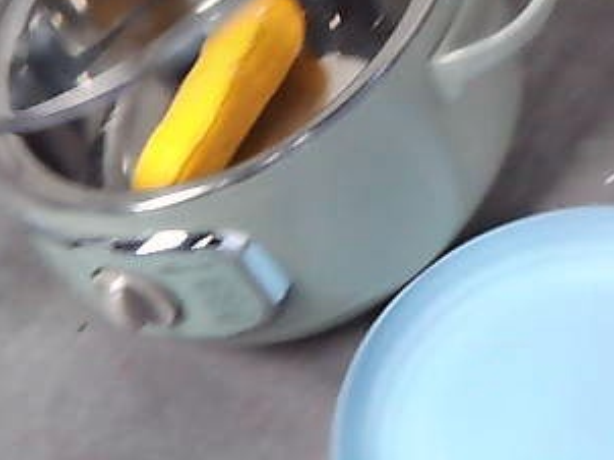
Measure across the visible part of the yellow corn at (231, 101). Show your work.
Physical span ≈ 3.9 cm
Edges: (189, 73), (257, 118)
Span in pixels = √((257 - 189)² + (118 - 73)²) = 82 px
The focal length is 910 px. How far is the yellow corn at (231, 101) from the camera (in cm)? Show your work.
Depth = focal length × physical span / span in pixels = 910 × 3.9 / 82 = 43.3 cm
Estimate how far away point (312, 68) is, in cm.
48.7
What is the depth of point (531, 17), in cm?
33.3
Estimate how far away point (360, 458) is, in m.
0.402
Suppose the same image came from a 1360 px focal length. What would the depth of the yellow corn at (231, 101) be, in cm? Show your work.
Depth = focal length × physical span / span in pixels = 1360 × 3.9 / 82 = 64.7 cm
